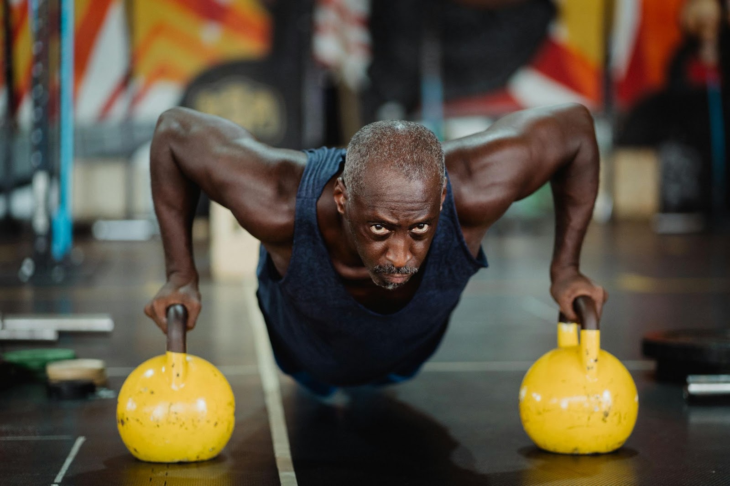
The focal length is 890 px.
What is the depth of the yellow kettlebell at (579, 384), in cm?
212.9
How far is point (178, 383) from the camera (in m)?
2.064
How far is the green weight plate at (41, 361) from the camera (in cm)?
305.9
